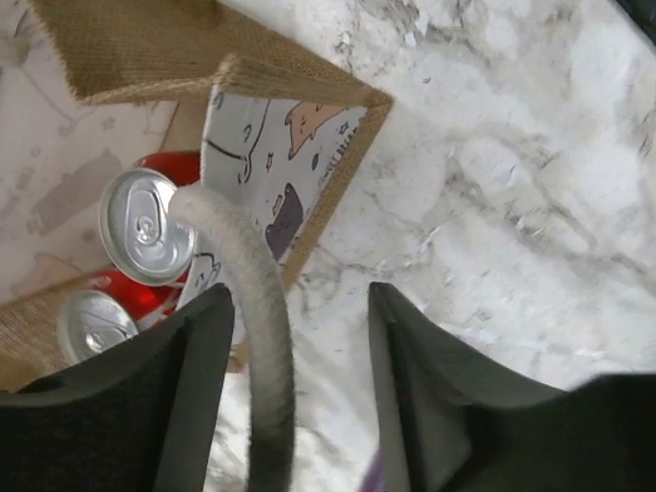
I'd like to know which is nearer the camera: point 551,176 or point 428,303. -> Point 551,176
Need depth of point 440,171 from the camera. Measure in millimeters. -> 283 millimeters
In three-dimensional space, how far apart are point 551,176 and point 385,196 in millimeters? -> 92 millimeters
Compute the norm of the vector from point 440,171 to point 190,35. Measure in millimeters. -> 154 millimeters
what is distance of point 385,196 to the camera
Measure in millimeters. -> 297 millimeters
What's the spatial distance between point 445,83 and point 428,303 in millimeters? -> 129 millimeters
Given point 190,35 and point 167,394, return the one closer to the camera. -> Point 167,394
